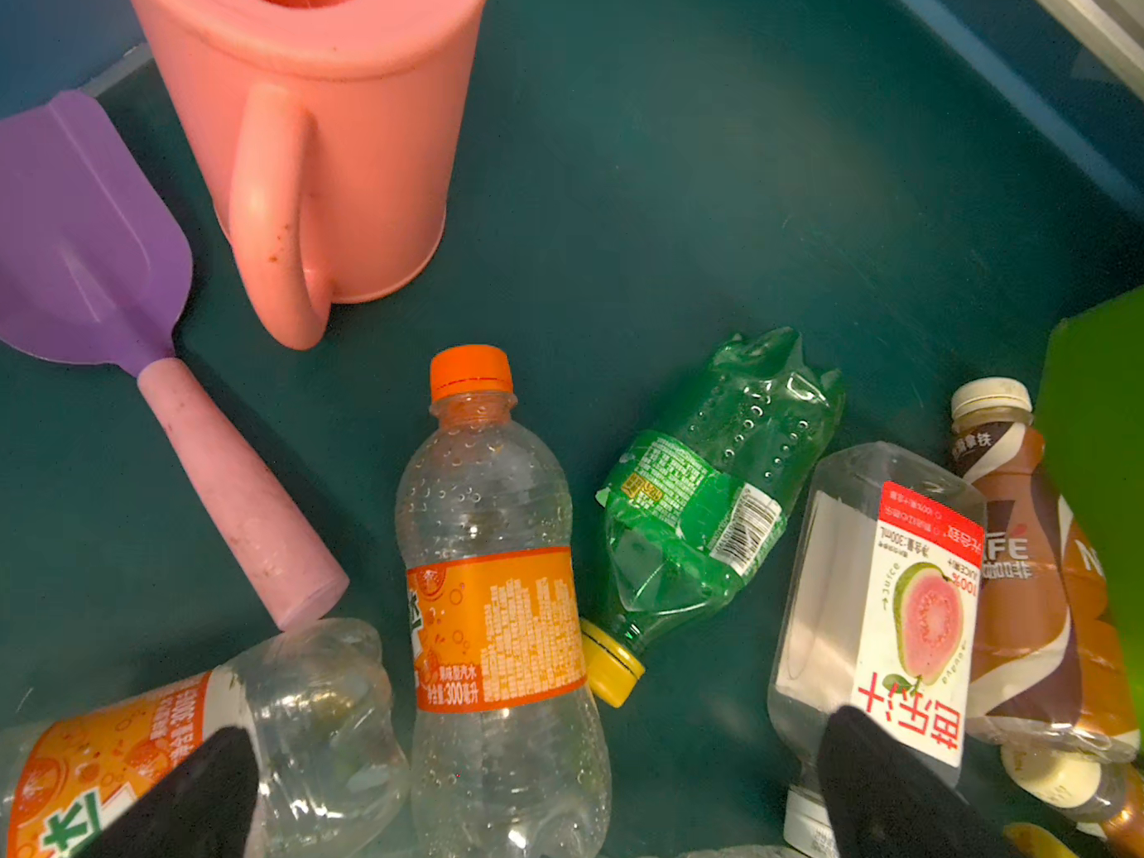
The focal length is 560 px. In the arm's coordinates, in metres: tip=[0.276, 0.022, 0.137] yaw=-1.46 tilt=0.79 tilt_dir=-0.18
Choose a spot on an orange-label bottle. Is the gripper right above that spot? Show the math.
Orange-label bottle: pixel (492, 611)
Where the gripper would land: (453, 691)
Error right in the image ≈ 0.010 m
Error up in the image ≈ 0.021 m
Image right, in the arm's axes = (cos(yaw), sin(yaw)) = (cos(-1.46), sin(-1.46)) = (0.111, -0.994)
Image up, in the arm's axes = (-sin(yaw), cos(yaw)) = (0.994, 0.111)
Move = error right × image right + error up × image up = 0.010 × (0.111, -0.994) + 0.021 × (0.994, 0.111) = (0.022, -0.008) m
Target = tip + move = (0.276, 0.022) + (0.022, -0.008) = (0.298, 0.014) m
Length of the move = √(0.022² + (-0.008)²) = 0.023 m
Lined up (within 0.02 m)? 0.023 ≥ 0.02, so no
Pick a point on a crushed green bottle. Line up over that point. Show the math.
Crushed green bottle: pixel (702, 490)
Where the gripper would land: (453, 691)
Error right in the image ≈ 0.099 m
Error up in the image ≈ 0.062 m
Image right, in the arm's axes = (cos(yaw), sin(yaw)) = (cos(-1.46), sin(-1.46)) = (0.111, -0.994)
Image up, in the arm's axes = (-sin(yaw), cos(yaw)) = (0.994, 0.111)
Move = error right × image right + error up × image up = 0.099 × (0.111, -0.994) + 0.062 × (0.994, 0.111) = (0.073, -0.092) m
Target = tip + move = (0.276, 0.022) + (0.073, -0.092) = (0.349, -0.070) m
Length of the move = √(0.073² + (-0.092)²) = 0.117 m
Already lined up (within 0.02 m)? 0.117 ≥ 0.02, so no
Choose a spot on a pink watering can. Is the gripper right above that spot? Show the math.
Pink watering can: pixel (343, 66)
Where the gripper would land: (453, 691)
Error right in the image ≈ -0.041 m
Error up in the image ≈ 0.135 m
Image right, in the arm's axes = (cos(yaw), sin(yaw)) = (cos(-1.46), sin(-1.46)) = (0.111, -0.994)
Image up, in the arm's axes = (-sin(yaw), cos(yaw)) = (0.994, 0.111)
Move = error right × image right + error up × image up = -0.041 × (0.111, -0.994) + 0.135 × (0.994, 0.111) = (0.130, 0.056) m
Target = tip + move = (0.276, 0.022) + (0.130, 0.056) = (0.406, 0.078) m
Length of the move = √(0.130² + 0.056²) = 0.142 m
Lined up (within 0.02 m)? 0.142 ≥ 0.02, so no
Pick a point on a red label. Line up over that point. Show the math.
Red label: pixel (917, 514)
Where the gripper would land: (453, 691)
Error right in the image ≈ 0.191 m
Error up in the image ≈ 0.055 m
Image right, in the arm's axes = (cos(yaw), sin(yaw)) = (cos(-1.46), sin(-1.46)) = (0.111, -0.994)
Image up, in the arm's axes = (-sin(yaw), cos(yaw)) = (0.994, 0.111)
Move = error right × image right + error up × image up = 0.191 × (0.111, -0.994) + 0.055 × (0.994, 0.111) = (0.076, -0.184) m
Target = tip + move = (0.276, 0.022) + (0.076, -0.184) = (0.352, -0.162) m
Length of the move = √(0.076² + (-0.184)²) = 0.199 m
Already lined up (within 0.02 m)? 0.199 ≥ 0.02, so no
